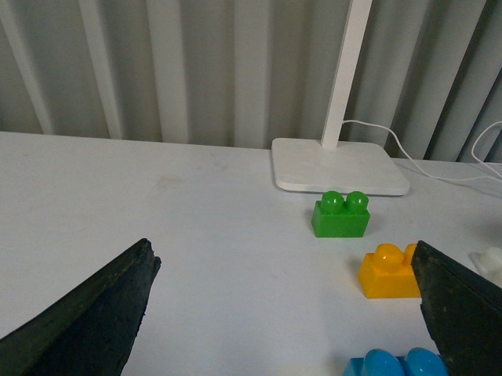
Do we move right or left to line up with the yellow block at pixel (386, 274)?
Right
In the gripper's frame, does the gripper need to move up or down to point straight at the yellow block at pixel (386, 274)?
Down
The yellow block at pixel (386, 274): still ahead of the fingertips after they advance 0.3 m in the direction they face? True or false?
False
